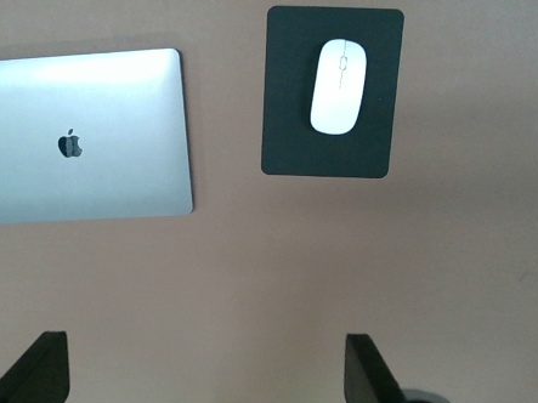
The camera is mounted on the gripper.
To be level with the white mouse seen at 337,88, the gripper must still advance forty centimetres.
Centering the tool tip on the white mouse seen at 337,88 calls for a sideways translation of thirteen centimetres to the right.
